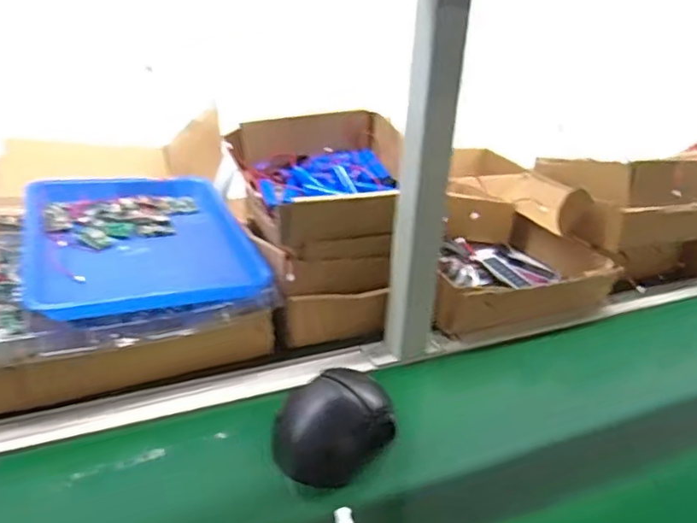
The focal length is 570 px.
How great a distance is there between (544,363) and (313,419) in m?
0.67

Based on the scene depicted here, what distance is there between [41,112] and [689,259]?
85.28 inches

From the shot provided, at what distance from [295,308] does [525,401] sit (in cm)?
62.8

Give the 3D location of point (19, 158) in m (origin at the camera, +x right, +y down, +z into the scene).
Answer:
(-0.569, -0.178, 0.981)

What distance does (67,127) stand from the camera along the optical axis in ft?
7.07

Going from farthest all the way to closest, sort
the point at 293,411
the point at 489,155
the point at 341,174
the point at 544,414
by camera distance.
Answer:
the point at 489,155
the point at 544,414
the point at 341,174
the point at 293,411

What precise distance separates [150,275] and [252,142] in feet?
0.74

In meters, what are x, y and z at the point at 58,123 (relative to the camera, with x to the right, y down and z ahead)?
(-1.095, -0.521, 2.145)

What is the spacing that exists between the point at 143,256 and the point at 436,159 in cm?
37.0

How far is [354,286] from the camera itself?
0.69 metres

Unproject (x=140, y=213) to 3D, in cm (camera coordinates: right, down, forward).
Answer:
(-28.6, -6.6, 77.9)

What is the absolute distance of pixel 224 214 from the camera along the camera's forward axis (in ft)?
2.58

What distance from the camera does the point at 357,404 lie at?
1.722 ft

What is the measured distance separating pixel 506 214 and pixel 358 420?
0.57m

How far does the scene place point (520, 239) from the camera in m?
0.97

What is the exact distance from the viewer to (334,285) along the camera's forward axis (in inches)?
26.59

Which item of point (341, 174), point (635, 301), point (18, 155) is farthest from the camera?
point (18, 155)

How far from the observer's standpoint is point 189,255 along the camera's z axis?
698 mm

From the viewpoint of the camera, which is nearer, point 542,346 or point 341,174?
point 341,174

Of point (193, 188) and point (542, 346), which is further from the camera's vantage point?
point (542, 346)

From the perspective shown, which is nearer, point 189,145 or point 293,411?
point 293,411

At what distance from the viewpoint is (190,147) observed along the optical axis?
0.99 metres

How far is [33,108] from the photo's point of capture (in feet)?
6.94
